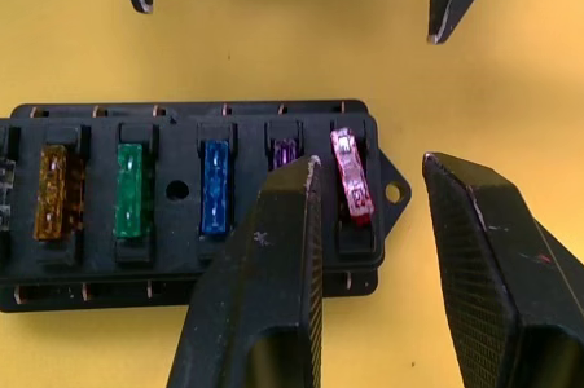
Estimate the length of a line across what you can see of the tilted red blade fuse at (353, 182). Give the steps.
True span ≈ 2.3 cm
Endpoints: (339, 130), (365, 223)
Apparent span = √((365 - 339)² + (223 - 130)²) = 97 px
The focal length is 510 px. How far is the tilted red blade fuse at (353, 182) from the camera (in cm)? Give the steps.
Distance from the camera = focal length × true span / apparent span = 510 × 2.3 / 97 = 12.1 cm
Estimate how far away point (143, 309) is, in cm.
13.5
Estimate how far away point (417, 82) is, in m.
0.154
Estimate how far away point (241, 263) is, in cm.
6.7
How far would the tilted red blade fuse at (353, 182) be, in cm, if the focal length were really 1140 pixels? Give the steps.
Distance from the camera = focal length × true span / apparent span = 1140 × 2.3 / 97 = 27.0 cm
